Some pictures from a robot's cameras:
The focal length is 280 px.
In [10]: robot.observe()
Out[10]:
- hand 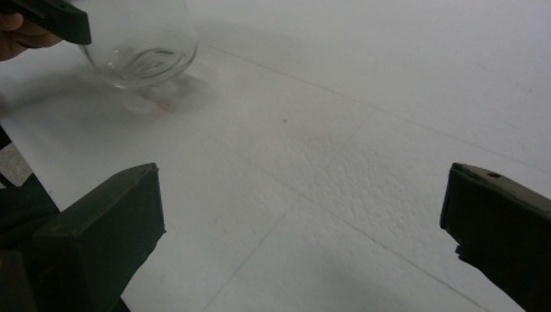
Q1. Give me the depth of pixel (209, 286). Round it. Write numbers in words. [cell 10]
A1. Fifteen centimetres.

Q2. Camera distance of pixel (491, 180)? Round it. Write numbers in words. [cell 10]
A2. Eight centimetres.

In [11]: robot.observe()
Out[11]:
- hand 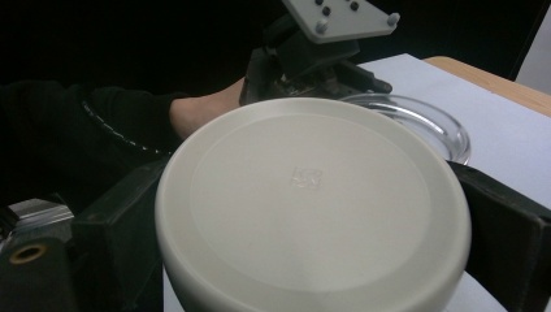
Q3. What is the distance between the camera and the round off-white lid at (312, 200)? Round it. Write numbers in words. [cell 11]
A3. Seven centimetres.

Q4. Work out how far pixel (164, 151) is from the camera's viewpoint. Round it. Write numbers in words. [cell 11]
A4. Twenty-seven centimetres.

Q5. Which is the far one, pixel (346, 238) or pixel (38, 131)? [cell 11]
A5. Pixel (38, 131).

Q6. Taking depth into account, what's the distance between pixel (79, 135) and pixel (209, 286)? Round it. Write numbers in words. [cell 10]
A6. Nineteen centimetres.

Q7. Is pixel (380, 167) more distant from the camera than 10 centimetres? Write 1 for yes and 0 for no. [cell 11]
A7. 0

